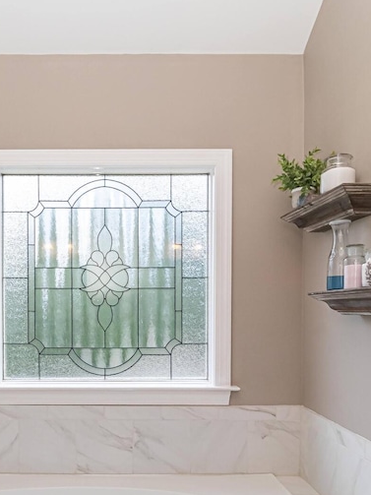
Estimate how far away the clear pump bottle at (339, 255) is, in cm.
202.9
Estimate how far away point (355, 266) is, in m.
1.82
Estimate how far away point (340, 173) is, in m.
1.99
